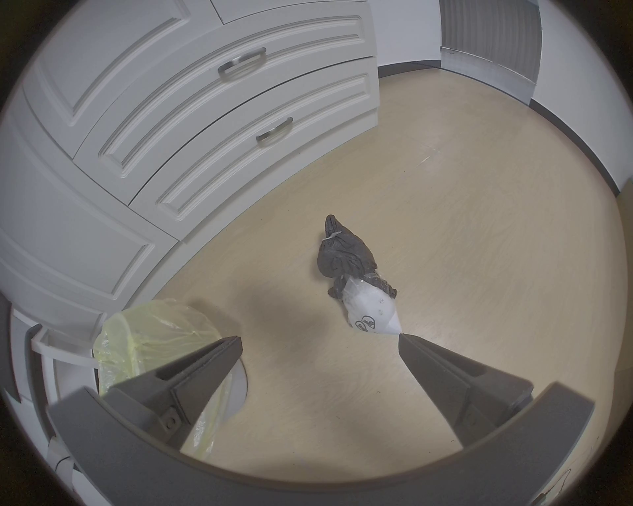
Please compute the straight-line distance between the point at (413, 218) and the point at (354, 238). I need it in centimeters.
18.9
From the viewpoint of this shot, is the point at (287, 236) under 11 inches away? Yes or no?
no
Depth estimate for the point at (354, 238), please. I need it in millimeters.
277
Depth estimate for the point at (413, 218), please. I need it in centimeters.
35.8
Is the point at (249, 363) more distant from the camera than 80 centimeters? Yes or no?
no
